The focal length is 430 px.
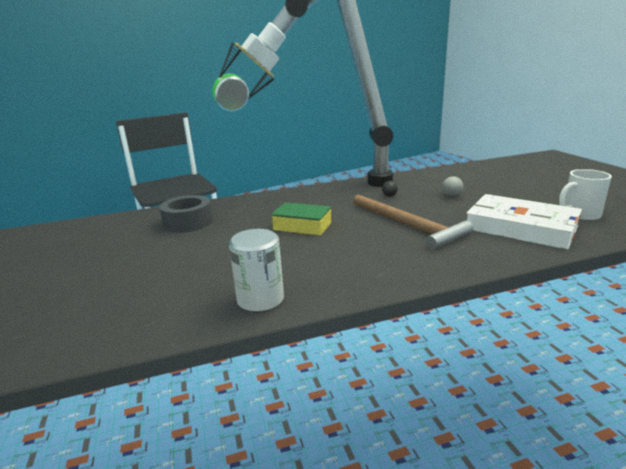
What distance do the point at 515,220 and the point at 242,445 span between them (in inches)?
45.14

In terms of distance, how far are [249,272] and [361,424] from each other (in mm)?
1104

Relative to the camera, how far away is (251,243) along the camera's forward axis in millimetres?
625

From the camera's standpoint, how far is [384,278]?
73.1 cm

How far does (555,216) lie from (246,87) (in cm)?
75.1

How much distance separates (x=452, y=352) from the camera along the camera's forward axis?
1.825 metres

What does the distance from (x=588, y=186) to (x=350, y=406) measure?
1.097 m

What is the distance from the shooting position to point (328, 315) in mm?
642

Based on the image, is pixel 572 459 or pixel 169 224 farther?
pixel 572 459

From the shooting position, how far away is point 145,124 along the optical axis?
8.506 ft

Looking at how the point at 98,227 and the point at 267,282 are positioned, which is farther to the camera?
the point at 98,227

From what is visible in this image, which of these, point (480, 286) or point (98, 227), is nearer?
point (480, 286)

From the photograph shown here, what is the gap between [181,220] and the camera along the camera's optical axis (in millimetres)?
938

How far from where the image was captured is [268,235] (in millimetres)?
647

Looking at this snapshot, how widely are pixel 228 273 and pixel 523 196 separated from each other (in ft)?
2.428

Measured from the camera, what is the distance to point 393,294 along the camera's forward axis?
68.6 centimetres

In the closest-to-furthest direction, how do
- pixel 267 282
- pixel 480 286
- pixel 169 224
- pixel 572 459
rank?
pixel 267 282, pixel 480 286, pixel 169 224, pixel 572 459

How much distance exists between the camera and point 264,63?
104.9 cm

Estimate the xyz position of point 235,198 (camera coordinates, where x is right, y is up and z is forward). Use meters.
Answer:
(-0.204, 0.096, 1.144)

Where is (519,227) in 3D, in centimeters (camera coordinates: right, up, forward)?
(39.9, 1.4, 83.2)

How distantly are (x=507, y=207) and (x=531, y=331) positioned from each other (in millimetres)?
1273

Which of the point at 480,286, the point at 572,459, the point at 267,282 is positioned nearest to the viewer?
the point at 267,282

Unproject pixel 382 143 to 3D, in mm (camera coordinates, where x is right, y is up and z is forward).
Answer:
(180, 237, 1123)
